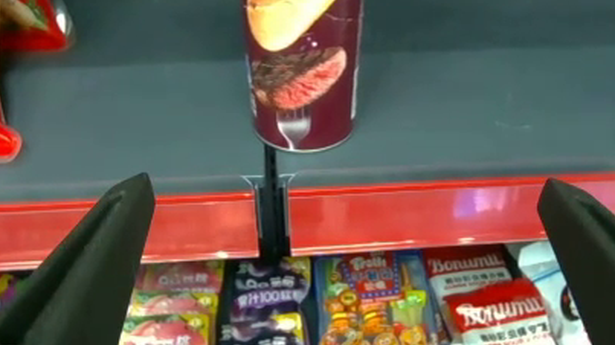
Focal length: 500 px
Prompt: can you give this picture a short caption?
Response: a gripper reaches toward a store shelf with a can above and colorful snack bags below.

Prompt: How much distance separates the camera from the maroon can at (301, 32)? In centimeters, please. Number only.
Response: 25

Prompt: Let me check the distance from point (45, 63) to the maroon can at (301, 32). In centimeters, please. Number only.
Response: 23

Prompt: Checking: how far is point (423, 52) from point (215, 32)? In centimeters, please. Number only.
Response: 16

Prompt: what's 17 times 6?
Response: it's 102

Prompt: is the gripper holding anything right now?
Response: no, the gripper's jaws are open and nothing is between them.

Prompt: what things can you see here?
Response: a maroon can, a grey shelf with a red edge, colorful snack bags, red items at the left edge, and black gripper fingers

